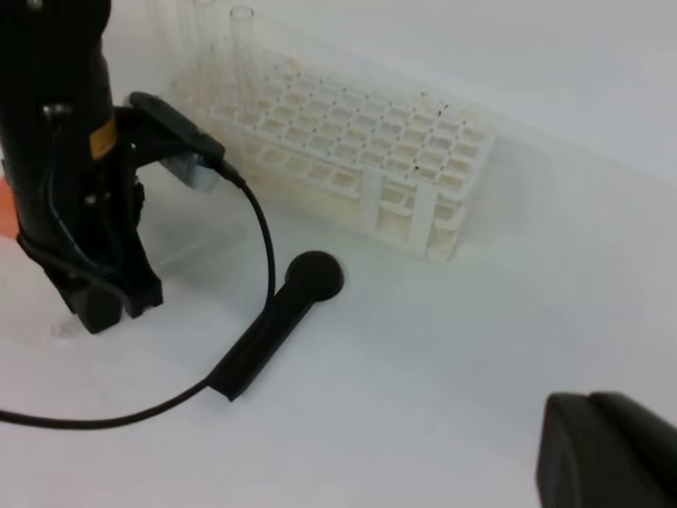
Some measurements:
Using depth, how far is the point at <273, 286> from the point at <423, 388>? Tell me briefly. My estimate is 11.6 cm.
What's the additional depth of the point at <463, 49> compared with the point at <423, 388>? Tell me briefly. by 12.9 cm
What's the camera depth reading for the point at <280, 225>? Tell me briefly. Depth: 45.0 cm.
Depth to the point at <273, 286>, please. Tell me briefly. About 42.0 cm.
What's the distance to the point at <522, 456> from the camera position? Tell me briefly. It's 36.4 cm away.
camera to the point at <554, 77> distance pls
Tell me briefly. Somewhere near 49.7 cm.
